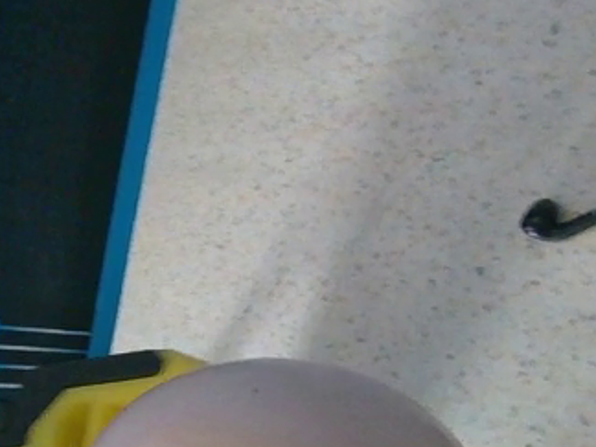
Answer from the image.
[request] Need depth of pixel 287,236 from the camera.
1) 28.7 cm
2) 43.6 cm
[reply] 2
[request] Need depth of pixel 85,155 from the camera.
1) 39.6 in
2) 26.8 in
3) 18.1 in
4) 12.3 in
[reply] 2
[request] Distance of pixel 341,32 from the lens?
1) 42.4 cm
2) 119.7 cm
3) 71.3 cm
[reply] 1
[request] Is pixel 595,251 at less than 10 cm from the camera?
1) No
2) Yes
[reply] 1
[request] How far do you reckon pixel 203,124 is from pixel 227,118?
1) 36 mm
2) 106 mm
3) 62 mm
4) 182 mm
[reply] 1
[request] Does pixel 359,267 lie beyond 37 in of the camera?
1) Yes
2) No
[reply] 2
